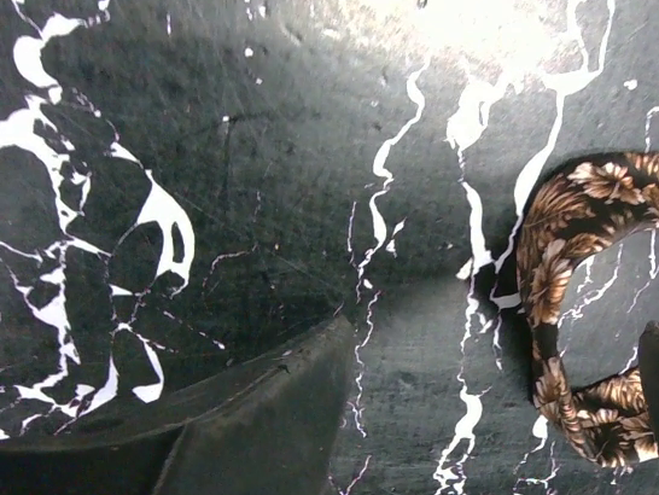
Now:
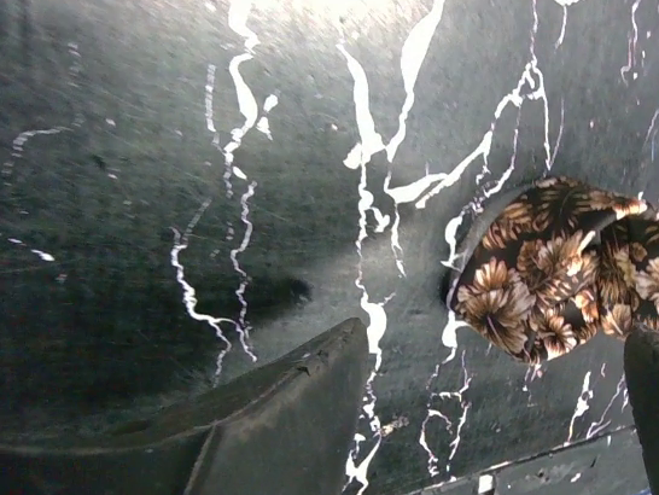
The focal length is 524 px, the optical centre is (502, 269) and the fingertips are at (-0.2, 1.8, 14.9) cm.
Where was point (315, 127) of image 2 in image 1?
[434, 246]
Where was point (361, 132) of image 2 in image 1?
[473, 249]
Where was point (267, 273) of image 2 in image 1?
[382, 365]
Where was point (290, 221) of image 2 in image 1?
[405, 323]
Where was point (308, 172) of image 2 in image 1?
[424, 283]
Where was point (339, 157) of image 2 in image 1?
[452, 271]
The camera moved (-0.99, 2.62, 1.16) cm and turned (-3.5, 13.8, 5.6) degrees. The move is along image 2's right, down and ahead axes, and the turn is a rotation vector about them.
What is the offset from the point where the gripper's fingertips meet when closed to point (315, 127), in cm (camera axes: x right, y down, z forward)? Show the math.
Same point in image 1: (434, 246)
Lens distortion: small
Corrected for the turn = (434, 246) rotated by (3.5, -13.8, -5.6) degrees = (295, 225)
Shift in y = 225 - 127 = 98 px
Pixels from centre = 225 - 269 = -44 px
Depth = (focal length * move down - pixels from centre * move ahead) / shift = (524 * 2.62 - (-44) * 1.16) / 98 = (1372.88 - (-51.04)) / 98 = 1423.92 / 98 = 14.5 cm
Right of the camera = (x - centre x) * depth / focal length = (315 - 502) * 14.5 / 524 = -5.2 cm
Down from the camera = (y - centre y) * depth / focal length = (127 - 269) * 14.5 / 524 = -3.9 cm
From the fingertips = (right, down, depth) - fingertips = (-5.2, -3.9, 14.5) - (-0.2, 1.8, 14.9) = (-5.0, -5.7, -0.4) cm
Between the fingers? no
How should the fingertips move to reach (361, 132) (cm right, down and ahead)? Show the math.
Same point in image 1: (473, 249)
Lens distortion: small
Corrected for the turn = (473, 249) rotated by (3.5, -13.8, -5.6) degrees = (338, 225)
Shift in y = 225 - 132 = 93 px
Pixels from centre = 225 - 269 = -44 px
Depth = (focal length * move down - pixels from centre * move ahead) / shift = (524 * 2.62 - (-44) * 1.16) / 93 = (1372.88 - (-51.04)) / 93 = 1423.92 / 93 = 15.3 cm
Right of the camera = (x - centre x) * depth / focal length = (361 - 502) * 15.3 / 524 = -4.1 cm
Down from the camera = (y - centre y) * depth / focal length = (132 - 269) * 15.3 / 524 = -4.0 cm
From the fingertips = (right, down, depth) - fingertips = (-4.1, -4.0, 15.3) - (-0.2, 1.8, 14.9) = (-3.9, -5.8, 0.4) cm
Between the fingers? no
